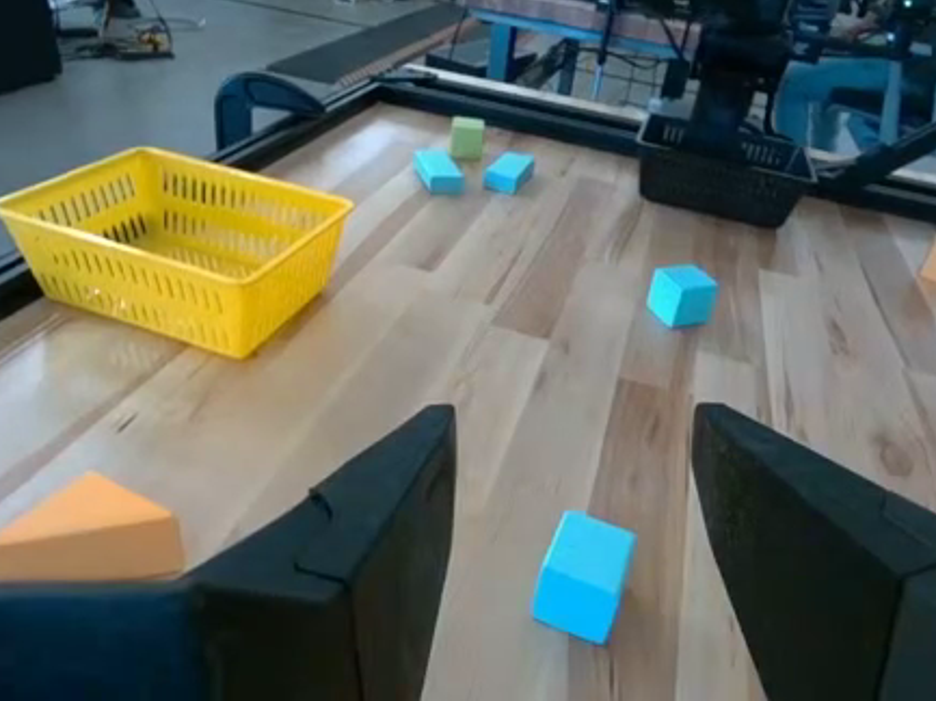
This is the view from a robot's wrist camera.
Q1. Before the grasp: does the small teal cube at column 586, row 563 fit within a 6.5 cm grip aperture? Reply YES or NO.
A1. YES

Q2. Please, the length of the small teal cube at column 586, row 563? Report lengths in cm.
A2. 4.2

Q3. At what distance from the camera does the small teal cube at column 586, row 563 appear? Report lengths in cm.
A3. 25.5

